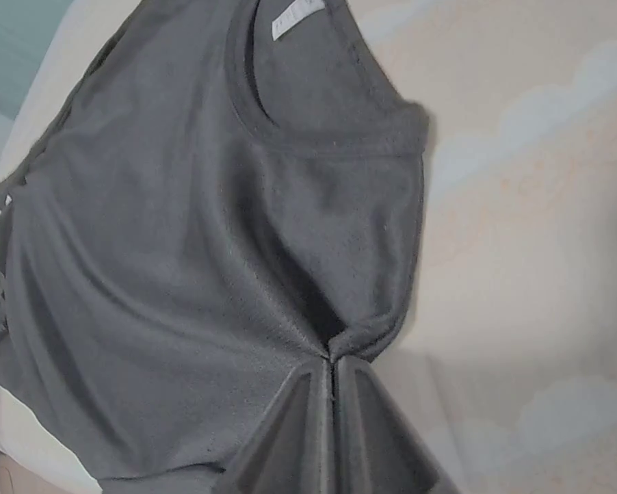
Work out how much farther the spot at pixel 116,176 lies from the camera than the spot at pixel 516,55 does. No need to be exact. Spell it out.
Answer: Thirteen centimetres
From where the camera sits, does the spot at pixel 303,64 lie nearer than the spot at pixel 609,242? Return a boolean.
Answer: False
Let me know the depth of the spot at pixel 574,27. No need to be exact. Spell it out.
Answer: Eight centimetres
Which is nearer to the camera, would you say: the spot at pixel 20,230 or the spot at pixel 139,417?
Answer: The spot at pixel 139,417
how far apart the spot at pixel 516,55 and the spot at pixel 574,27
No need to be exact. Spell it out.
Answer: Two centimetres
